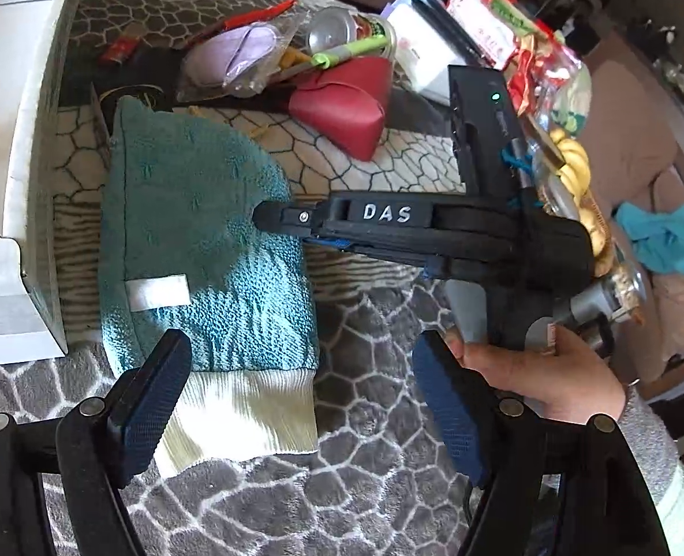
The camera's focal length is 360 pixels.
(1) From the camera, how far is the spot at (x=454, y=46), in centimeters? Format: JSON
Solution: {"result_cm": 42.8}
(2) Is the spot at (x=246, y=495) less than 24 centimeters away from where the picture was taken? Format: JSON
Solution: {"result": true}
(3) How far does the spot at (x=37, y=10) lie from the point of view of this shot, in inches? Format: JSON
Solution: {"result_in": 7.2}
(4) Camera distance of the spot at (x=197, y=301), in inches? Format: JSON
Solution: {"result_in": 6.7}
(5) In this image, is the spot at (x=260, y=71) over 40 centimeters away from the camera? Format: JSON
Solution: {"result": false}
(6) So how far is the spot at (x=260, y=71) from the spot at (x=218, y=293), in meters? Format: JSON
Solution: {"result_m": 0.169}
